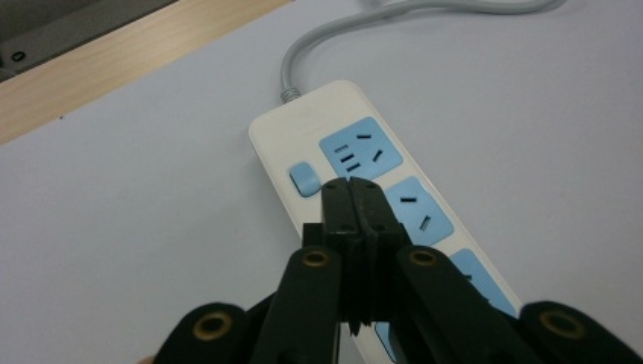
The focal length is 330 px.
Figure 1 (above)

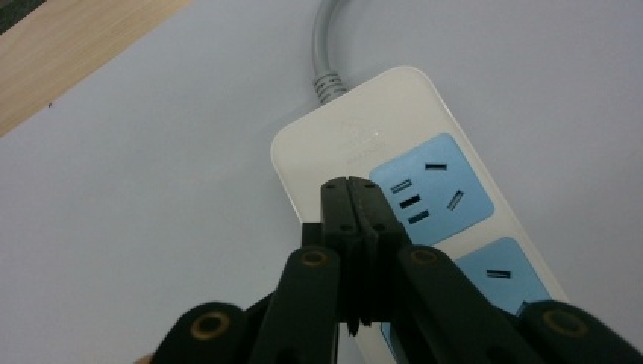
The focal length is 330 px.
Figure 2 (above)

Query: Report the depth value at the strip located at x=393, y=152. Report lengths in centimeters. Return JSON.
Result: {"answer_cm": 12.4}
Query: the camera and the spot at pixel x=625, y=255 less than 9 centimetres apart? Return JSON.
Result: {"answer": false}
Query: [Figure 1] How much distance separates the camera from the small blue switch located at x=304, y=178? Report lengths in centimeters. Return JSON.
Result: {"answer_cm": 17.0}
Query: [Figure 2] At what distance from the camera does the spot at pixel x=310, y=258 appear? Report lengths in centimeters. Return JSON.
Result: {"answer_cm": 7.2}
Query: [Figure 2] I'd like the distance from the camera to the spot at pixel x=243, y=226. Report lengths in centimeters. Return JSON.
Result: {"answer_cm": 16.3}
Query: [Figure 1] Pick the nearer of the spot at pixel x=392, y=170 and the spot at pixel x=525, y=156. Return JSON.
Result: {"answer": "spot at pixel x=392, y=170"}
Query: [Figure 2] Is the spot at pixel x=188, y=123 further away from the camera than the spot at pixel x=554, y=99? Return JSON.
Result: {"answer": true}
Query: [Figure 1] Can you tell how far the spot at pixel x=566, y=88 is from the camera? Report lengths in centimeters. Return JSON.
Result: {"answer_cm": 22.1}
